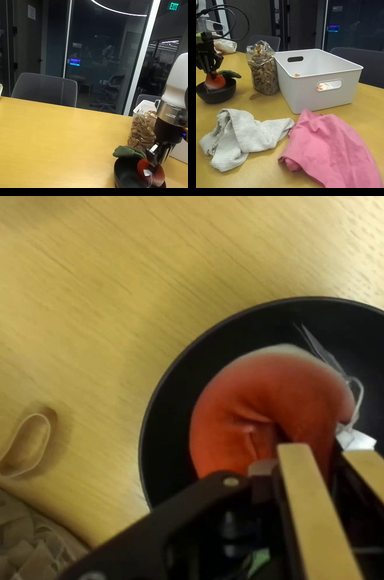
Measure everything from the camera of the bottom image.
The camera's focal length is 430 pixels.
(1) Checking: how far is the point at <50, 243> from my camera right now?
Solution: ~25.8 cm
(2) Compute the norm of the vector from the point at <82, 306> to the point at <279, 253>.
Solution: ~12.2 cm
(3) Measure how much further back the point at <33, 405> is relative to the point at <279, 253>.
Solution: ~4.5 cm
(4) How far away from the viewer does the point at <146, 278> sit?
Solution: ~25.9 cm
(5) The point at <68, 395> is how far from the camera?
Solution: ~28.9 cm
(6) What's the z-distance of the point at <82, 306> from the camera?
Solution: ~26.8 cm
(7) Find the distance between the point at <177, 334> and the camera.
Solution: ~26.9 cm
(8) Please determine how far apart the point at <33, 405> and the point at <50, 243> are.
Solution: ~10.5 cm
